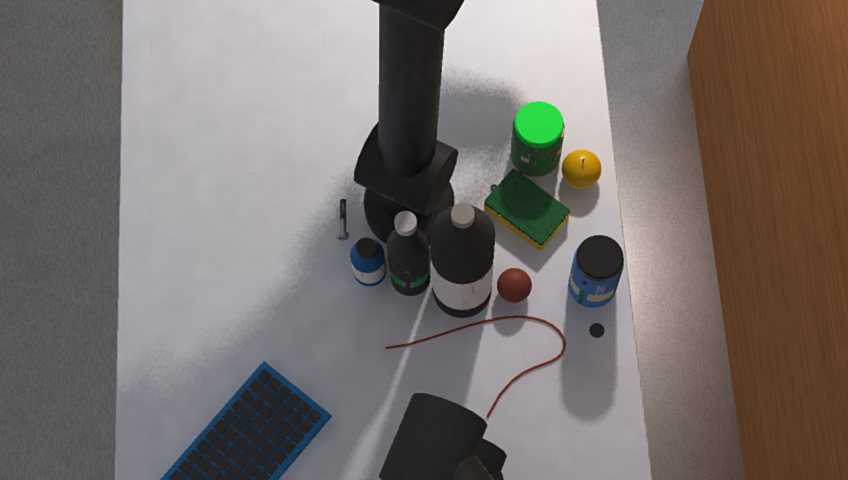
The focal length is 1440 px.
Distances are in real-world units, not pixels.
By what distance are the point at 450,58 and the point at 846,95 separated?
61.1 cm

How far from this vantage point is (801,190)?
2.35 metres

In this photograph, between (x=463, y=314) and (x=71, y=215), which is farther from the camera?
(x=71, y=215)

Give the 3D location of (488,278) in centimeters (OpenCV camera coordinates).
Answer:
(9.1, 5.4, 203.0)

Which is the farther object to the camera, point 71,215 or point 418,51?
point 71,215

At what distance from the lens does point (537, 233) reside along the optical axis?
214.9cm

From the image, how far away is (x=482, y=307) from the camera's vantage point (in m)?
2.13

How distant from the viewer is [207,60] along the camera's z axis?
2.30 meters

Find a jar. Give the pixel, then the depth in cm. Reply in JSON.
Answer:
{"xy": [537, 138], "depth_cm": 210.9}

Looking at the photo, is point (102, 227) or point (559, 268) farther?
point (102, 227)

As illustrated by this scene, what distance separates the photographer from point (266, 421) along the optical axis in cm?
207.6

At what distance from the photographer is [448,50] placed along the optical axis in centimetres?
229.6

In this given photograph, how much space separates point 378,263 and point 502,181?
23.8cm

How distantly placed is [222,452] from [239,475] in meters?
0.04

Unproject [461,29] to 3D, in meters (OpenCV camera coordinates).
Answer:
(0.060, -0.337, 2.309)

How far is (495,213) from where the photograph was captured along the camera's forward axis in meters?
2.17

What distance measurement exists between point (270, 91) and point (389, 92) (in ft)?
1.64

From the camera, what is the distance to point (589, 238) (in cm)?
203.9
